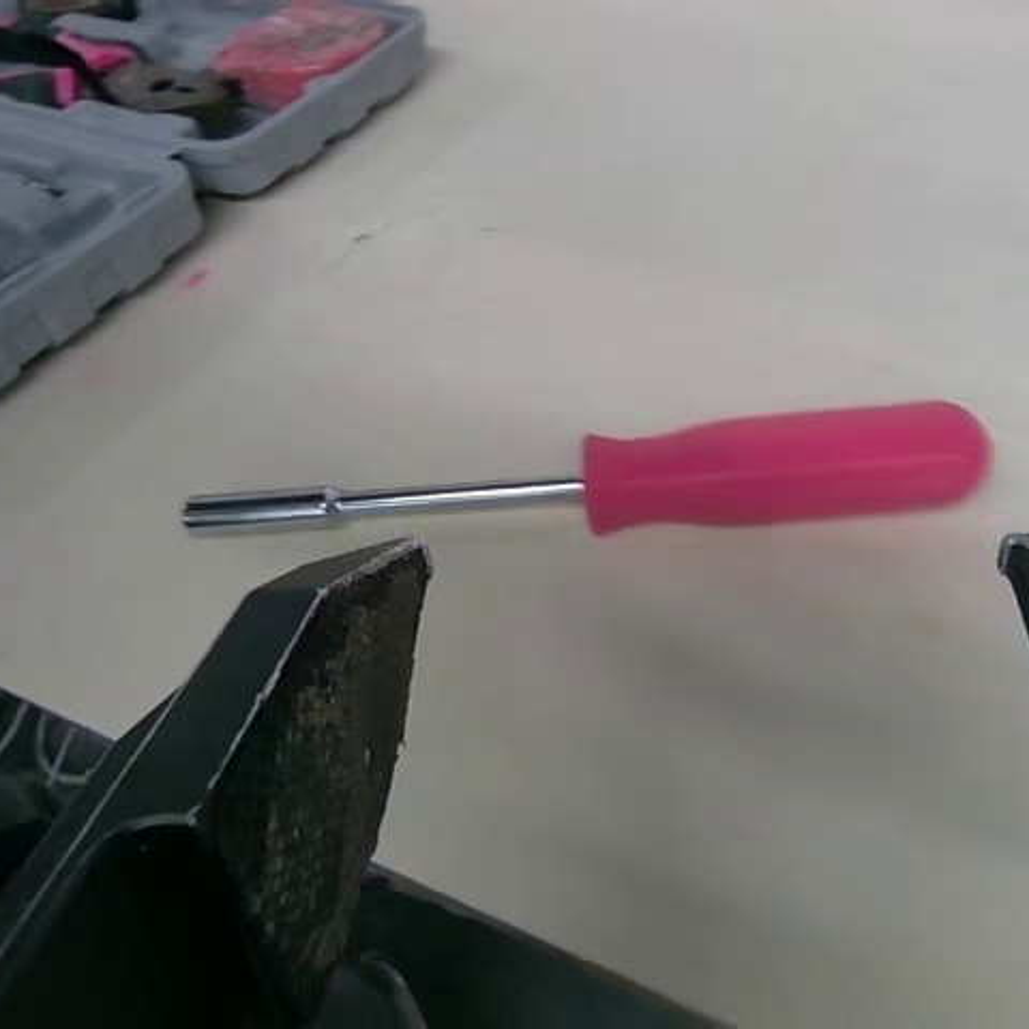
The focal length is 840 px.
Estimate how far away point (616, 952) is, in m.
0.124
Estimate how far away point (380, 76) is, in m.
0.300
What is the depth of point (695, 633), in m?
0.160
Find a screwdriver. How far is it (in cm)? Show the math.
Pixel: (802, 466)
Opposite edges: (183, 520), (988, 450)
Span in pixels = sqrt((988 - 183)**2 + (520 - 450)**2) = 808 px
True span ~ 17.6 cm
Depth = focal length * true span / span in pixels = 840 * 17.6 / 808 = 18.3 cm
